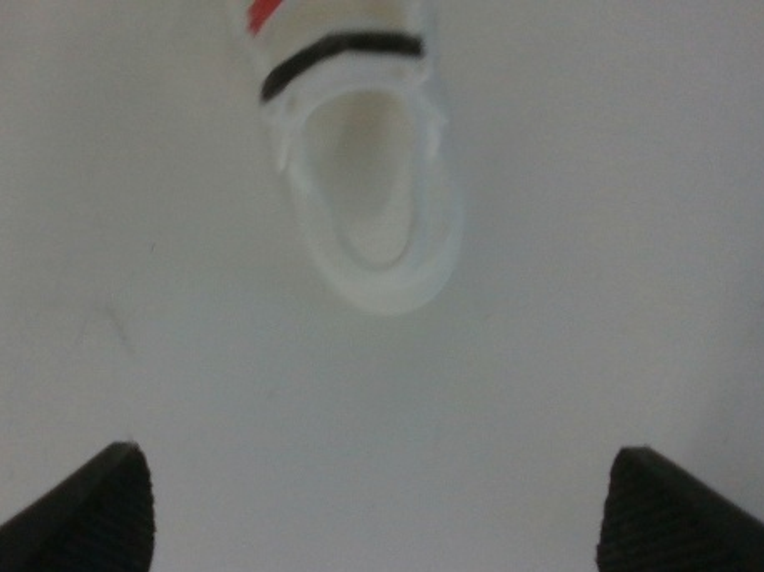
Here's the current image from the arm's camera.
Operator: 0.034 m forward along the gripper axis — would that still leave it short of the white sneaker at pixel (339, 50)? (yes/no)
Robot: Yes
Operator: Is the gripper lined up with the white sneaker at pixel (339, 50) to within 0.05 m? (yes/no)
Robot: No
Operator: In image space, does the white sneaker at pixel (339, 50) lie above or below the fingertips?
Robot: Above
